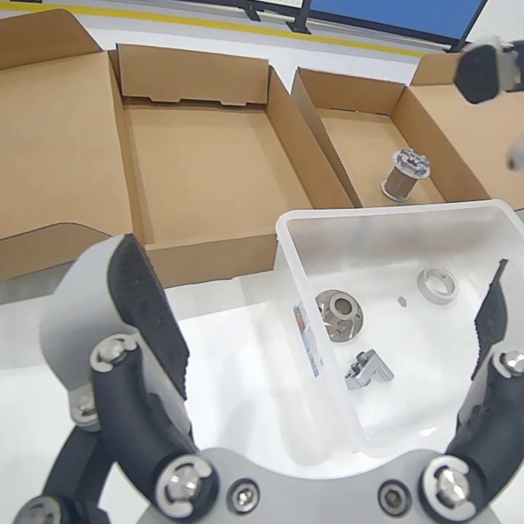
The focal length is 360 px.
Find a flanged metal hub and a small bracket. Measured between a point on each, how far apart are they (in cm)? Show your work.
Flanged metal hub: pixel (341, 314), depth ≈ 37.4 cm
Small bracket: pixel (369, 369), depth ≈ 34.8 cm
Gap in the image plane ≈ 5.4 cm
Depth gap = 37.4 - 34.8 = 2.6 cm
Total distance = sqrt(gap in the image plane^2 + depth gap^2) = sqrt(5.4^2 + 2.6^2) = 6.0 cm
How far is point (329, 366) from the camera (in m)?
0.266
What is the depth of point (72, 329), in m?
0.078
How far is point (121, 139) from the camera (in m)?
0.378
